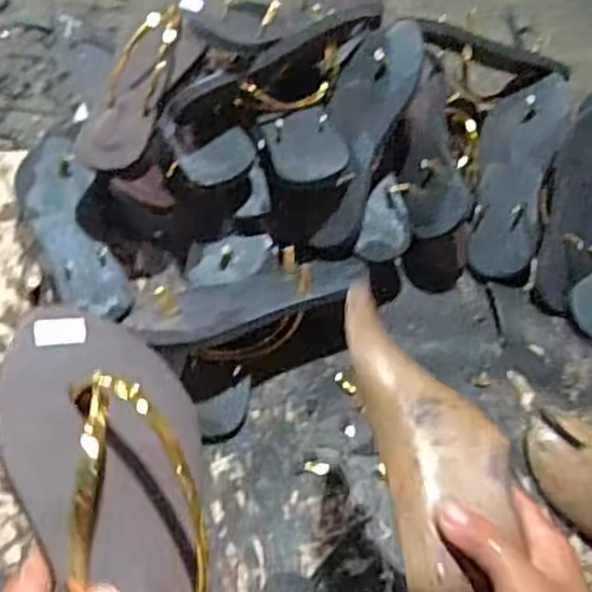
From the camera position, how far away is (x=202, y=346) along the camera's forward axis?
0.69m

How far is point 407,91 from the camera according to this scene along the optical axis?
71.7cm

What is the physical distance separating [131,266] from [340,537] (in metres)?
0.36

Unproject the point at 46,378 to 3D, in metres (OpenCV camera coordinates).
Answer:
(-0.126, 0.042, 0.378)

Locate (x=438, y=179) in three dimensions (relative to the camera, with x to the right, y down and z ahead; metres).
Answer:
(0.146, -0.119, 0.750)

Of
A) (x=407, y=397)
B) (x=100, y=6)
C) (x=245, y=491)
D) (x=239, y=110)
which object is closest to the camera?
(x=407, y=397)

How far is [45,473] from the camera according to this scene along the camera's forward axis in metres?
0.37

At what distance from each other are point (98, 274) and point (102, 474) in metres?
0.46

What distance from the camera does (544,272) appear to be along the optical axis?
0.76 meters

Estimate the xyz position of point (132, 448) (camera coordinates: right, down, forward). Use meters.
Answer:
(-0.080, 0.075, 0.366)

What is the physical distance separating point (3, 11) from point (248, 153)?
0.58 meters

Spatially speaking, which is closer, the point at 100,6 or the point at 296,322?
the point at 296,322

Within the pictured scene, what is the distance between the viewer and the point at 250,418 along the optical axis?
709mm

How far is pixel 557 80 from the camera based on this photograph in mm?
797

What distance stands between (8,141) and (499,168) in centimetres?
59.7

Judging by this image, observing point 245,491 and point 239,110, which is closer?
point 245,491

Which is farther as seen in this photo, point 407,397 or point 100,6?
point 100,6

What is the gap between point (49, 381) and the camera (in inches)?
14.87

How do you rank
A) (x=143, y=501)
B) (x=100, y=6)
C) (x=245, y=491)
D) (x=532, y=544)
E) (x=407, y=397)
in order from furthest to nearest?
(x=100, y=6) → (x=245, y=491) → (x=407, y=397) → (x=532, y=544) → (x=143, y=501)

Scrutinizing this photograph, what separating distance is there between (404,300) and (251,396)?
0.19 metres

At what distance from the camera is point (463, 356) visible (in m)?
0.74

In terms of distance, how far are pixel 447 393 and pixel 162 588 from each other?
22.5cm

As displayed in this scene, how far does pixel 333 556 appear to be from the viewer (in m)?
0.65
